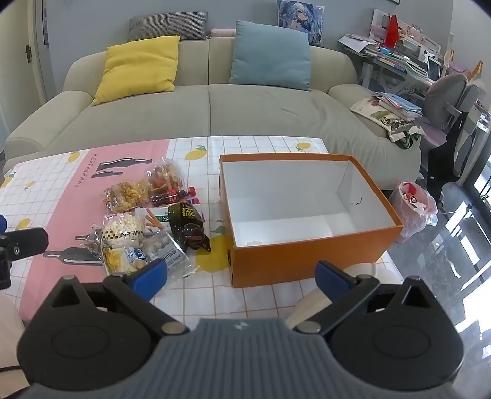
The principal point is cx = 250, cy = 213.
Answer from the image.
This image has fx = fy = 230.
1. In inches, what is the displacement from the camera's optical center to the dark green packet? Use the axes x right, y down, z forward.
(-4.2, 0.9, 16.3)
